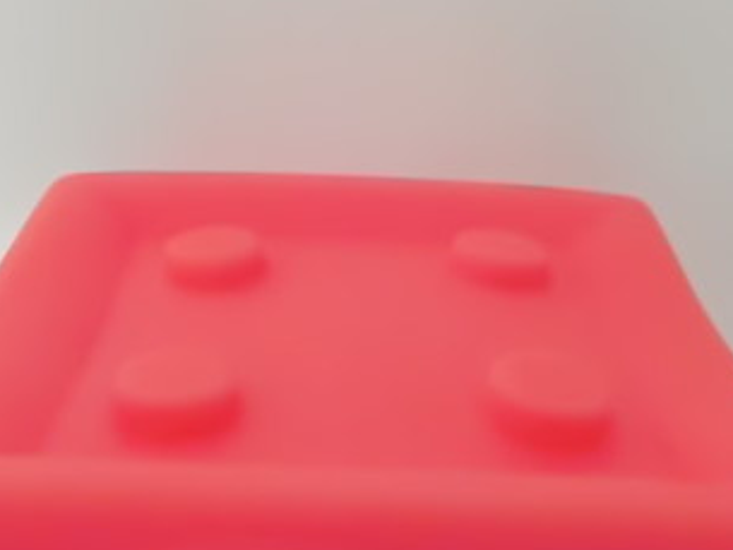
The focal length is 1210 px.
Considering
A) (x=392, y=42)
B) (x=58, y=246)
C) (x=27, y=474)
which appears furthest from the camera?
(x=392, y=42)

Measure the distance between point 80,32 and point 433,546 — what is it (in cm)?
8.3

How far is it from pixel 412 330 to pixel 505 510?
2.0 cm

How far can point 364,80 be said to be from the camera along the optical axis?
133mm

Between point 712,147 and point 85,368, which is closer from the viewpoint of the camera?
point 85,368

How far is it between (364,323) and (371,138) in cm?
5.4

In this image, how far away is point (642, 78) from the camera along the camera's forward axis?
0.13 m

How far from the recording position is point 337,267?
9.3cm

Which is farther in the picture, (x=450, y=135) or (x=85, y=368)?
(x=450, y=135)

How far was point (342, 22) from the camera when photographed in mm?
131

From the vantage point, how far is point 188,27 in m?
0.13

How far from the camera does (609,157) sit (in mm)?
136

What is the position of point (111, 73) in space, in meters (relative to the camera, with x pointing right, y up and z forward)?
(-0.028, 0.022, 0.133)

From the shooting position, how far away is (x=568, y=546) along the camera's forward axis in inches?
2.68

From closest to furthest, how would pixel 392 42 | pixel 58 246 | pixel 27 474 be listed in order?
pixel 27 474, pixel 58 246, pixel 392 42

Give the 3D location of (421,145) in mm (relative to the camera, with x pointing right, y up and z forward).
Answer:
(6, 15, 135)

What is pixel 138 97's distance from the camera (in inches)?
5.26

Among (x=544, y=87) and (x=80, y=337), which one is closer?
(x=80, y=337)

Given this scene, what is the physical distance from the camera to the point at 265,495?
67 millimetres

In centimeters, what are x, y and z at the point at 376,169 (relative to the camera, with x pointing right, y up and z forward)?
(0.1, 1.2, 13.6)

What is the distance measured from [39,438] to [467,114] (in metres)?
0.08

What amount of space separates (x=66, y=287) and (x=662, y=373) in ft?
0.14
